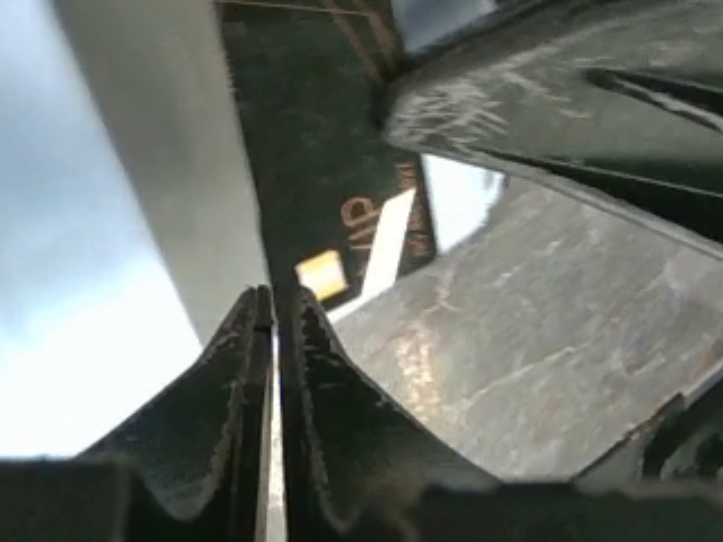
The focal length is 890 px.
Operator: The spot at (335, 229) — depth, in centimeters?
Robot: around 18.1 cm
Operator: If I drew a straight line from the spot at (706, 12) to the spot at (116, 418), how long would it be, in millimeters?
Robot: around 124 mm
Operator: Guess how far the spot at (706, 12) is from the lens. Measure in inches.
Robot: around 5.5 in
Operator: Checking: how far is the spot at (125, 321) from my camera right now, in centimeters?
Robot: around 15.8 cm
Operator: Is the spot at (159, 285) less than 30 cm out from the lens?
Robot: yes
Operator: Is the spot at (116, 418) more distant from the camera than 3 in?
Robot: yes
